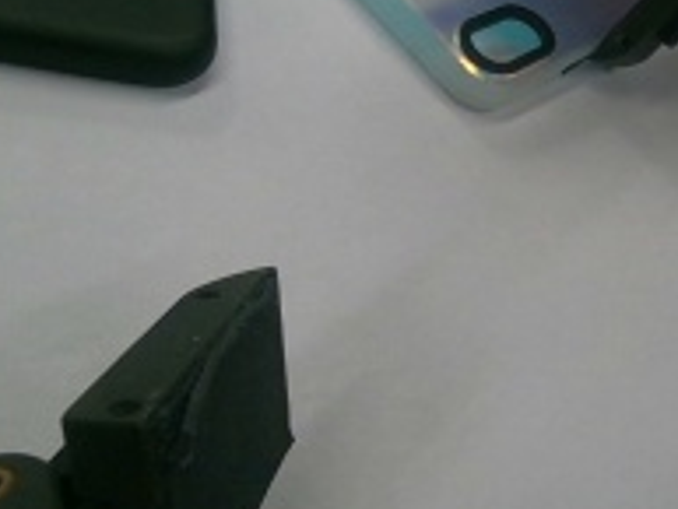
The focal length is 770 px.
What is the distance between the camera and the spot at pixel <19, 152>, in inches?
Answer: 6.2 in
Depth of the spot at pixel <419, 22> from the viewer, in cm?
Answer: 20.4 cm
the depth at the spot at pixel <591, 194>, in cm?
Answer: 20.1 cm
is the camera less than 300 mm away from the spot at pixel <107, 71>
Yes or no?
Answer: Yes
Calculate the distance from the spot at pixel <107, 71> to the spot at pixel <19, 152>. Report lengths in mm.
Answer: 25 mm
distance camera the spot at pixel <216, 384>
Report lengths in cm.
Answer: 7.9 cm
